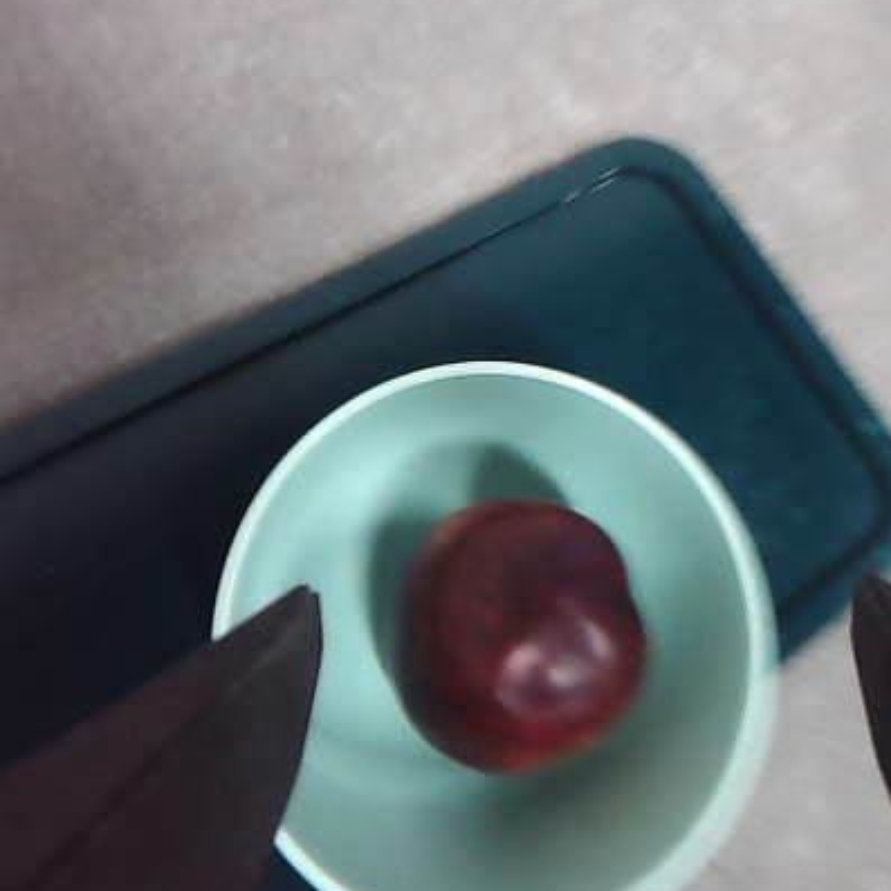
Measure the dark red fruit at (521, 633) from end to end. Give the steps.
Actual span ≈ 5.9 cm
Edge pixels: (521, 501), (521, 768)
Span in the image = 768 - 501 = 267 px
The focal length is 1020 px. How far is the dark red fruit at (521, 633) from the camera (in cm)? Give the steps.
Depth = focal length * actual span / span in the image = 1020 * 5.9 / 267 = 22.5 cm
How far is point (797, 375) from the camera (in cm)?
33.2
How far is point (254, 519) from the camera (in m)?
0.217
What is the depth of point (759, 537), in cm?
30.8
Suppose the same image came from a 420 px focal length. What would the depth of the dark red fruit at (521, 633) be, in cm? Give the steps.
Depth = focal length * actual span / span in the image = 420 * 5.9 / 267 = 9.3 cm
